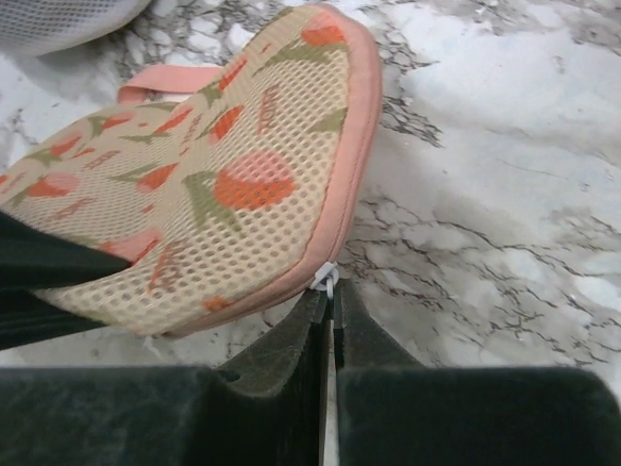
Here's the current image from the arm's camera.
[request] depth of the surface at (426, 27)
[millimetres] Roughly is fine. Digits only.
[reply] 288
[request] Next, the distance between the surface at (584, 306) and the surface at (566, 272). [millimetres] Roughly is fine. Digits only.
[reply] 18
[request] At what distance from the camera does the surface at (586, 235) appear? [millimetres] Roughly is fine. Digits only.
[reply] 221
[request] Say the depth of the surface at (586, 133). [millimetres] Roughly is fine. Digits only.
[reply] 235
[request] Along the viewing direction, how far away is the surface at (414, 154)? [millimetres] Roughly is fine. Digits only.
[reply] 265
